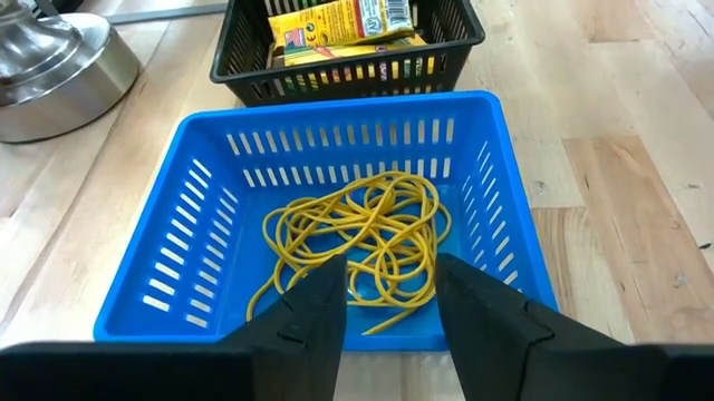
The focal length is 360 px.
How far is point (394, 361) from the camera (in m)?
0.160
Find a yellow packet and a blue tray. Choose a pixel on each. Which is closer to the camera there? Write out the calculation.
Yellow packet: pixel (346, 21), depth ≈ 22.9 cm
Blue tray: pixel (253, 157), depth ≈ 19.6 cm
Comparison: 19.6 < 22.9
Closer: blue tray
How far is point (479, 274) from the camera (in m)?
0.089
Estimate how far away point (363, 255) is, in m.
0.185
